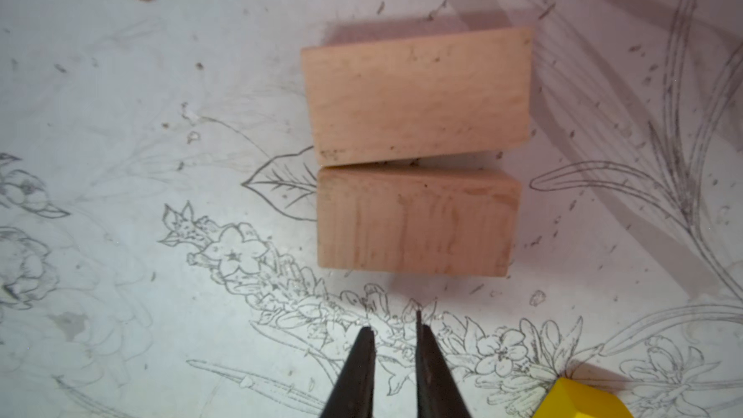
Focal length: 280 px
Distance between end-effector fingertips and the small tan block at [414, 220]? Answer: Around 4.2 cm.
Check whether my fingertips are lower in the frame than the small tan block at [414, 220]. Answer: Yes.
